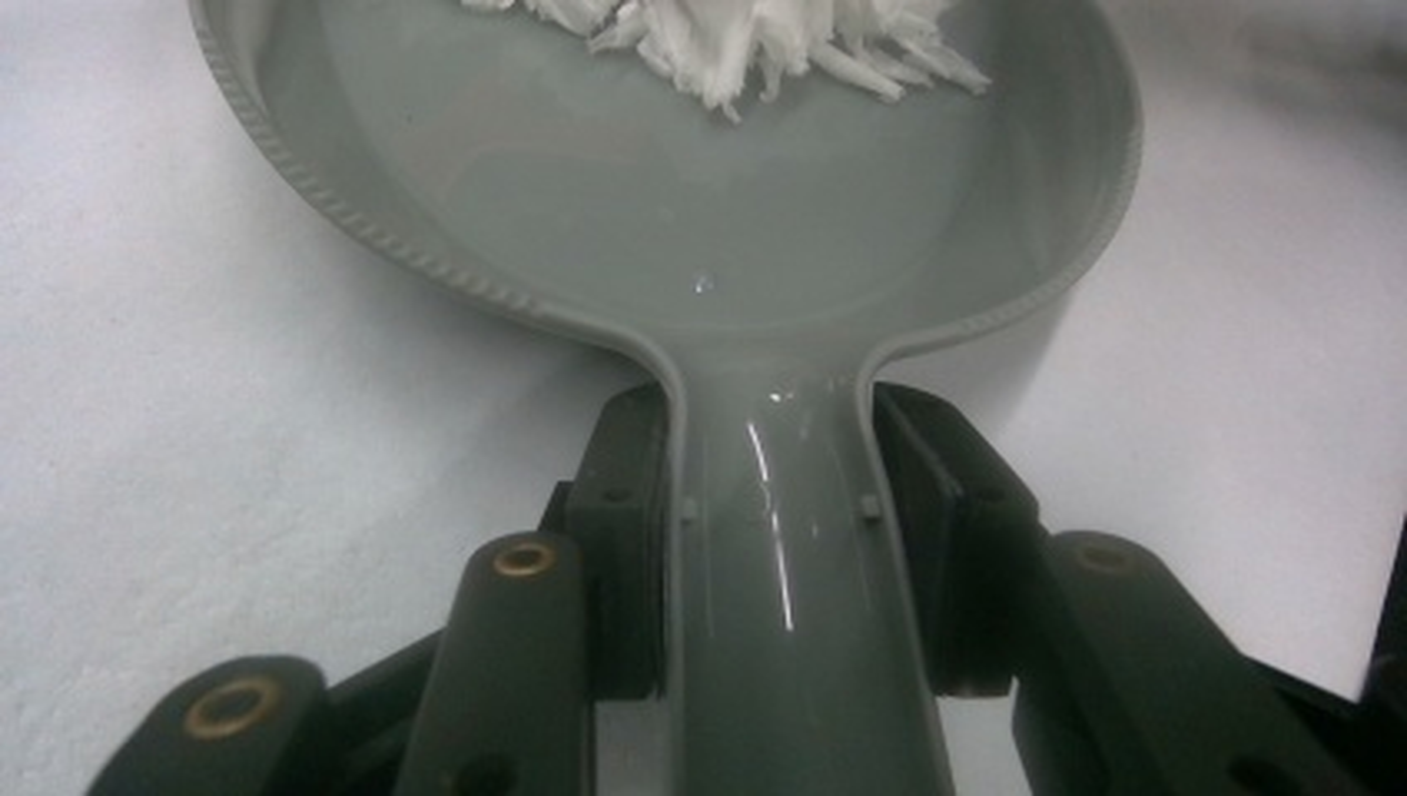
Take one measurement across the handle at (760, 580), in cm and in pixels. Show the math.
Real size: about 2.6 cm
Edge pixels: (668, 580), (904, 580)
Size in the image = 904 - 668 = 236 px
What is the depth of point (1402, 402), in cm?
16.6
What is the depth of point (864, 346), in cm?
11.9
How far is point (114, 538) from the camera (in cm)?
10.3
